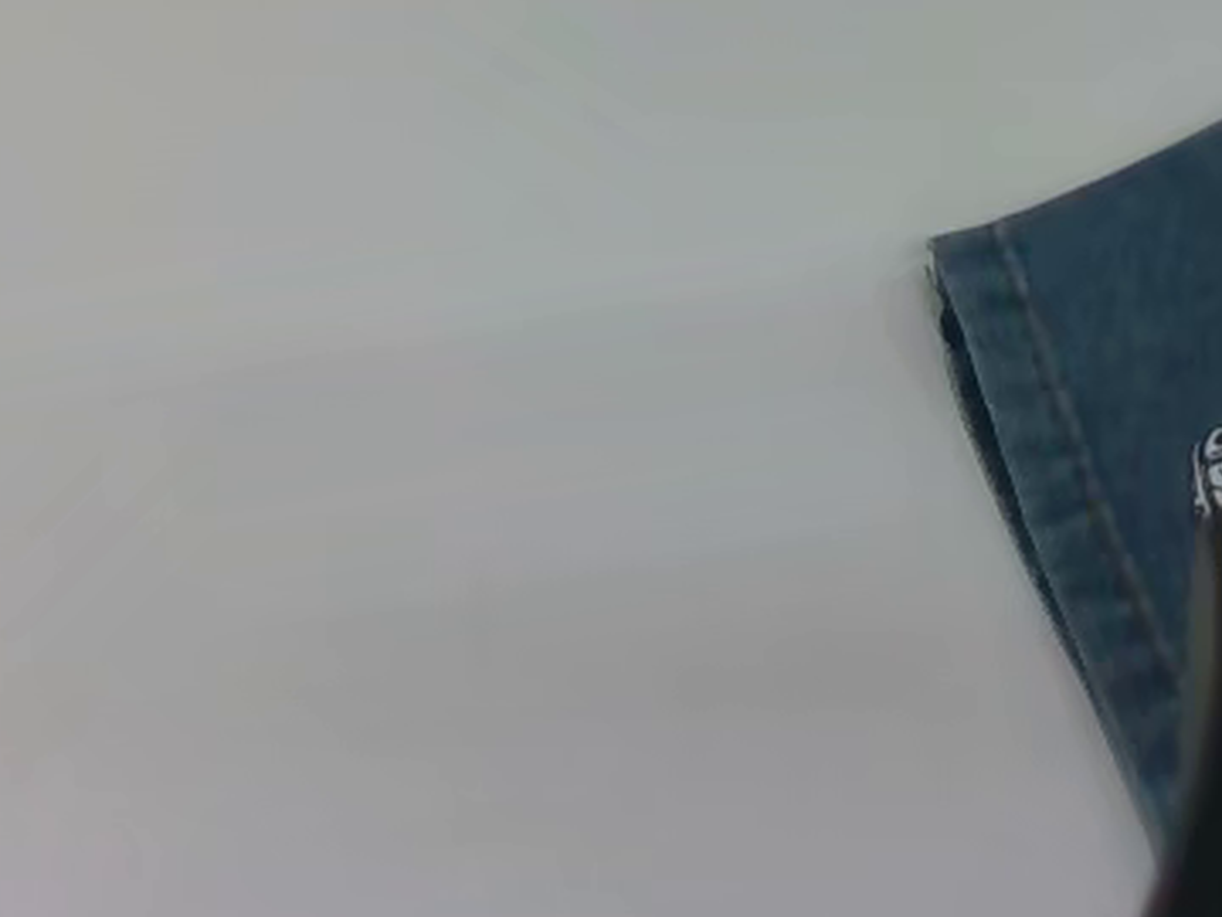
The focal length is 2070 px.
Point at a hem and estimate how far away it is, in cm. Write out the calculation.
Position in the image: (1016, 402)
Edges: (1020, 553), (1114, 515)
Span in the image = sqrt((1114 - 1020)^2 + (553 - 515)^2) = 101 px
True span: about 2.3 cm
Distance = focal length * true span / span in the image = 2070 * 2.3 / 101 = 47.1 cm
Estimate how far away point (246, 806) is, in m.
0.438
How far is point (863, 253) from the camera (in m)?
0.518
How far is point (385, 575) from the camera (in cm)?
46.8
